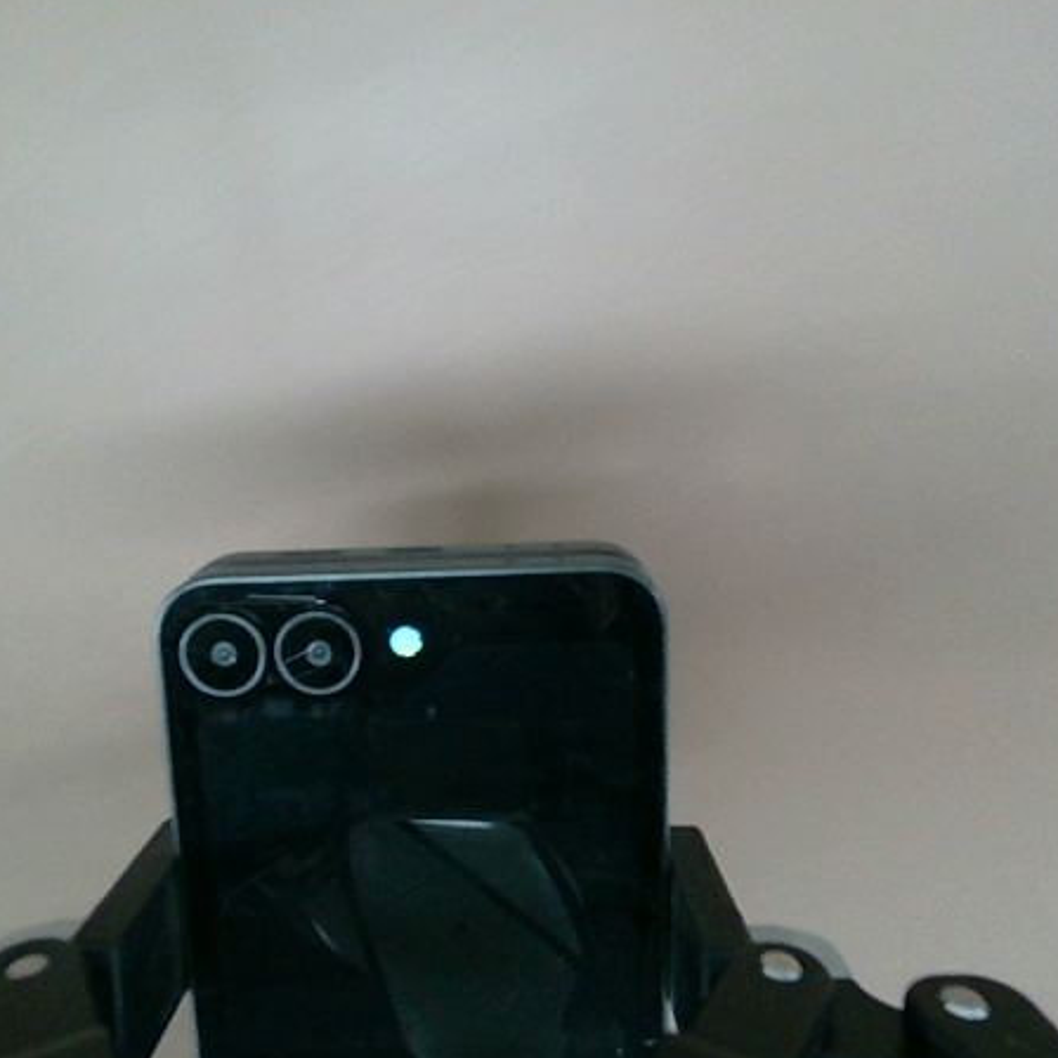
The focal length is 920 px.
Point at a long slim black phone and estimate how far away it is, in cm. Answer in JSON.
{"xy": [416, 735], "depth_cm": 13.3}
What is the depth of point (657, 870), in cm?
13.5
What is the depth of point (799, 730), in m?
0.29
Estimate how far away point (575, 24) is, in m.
0.24
